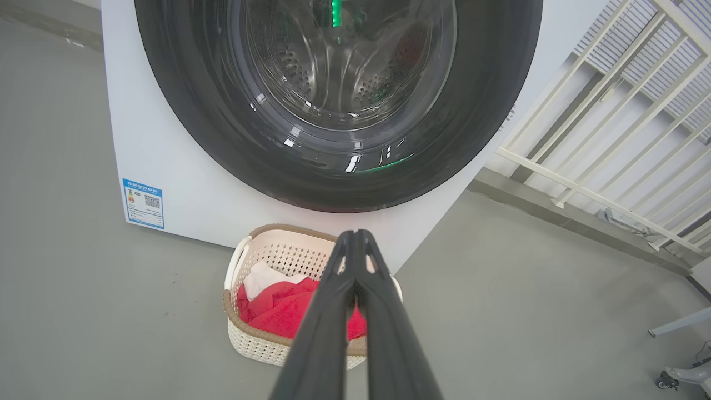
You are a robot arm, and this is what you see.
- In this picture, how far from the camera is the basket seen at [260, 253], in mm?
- Somewhere near 538 mm.
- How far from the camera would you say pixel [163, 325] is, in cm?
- 43.2 cm or so.
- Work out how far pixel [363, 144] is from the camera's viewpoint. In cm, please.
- It's 46.3 cm away.
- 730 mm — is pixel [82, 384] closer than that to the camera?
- Yep.
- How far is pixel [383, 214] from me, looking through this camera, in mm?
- 518 mm.
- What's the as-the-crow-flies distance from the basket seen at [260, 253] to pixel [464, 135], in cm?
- Estimated: 42.7 cm.
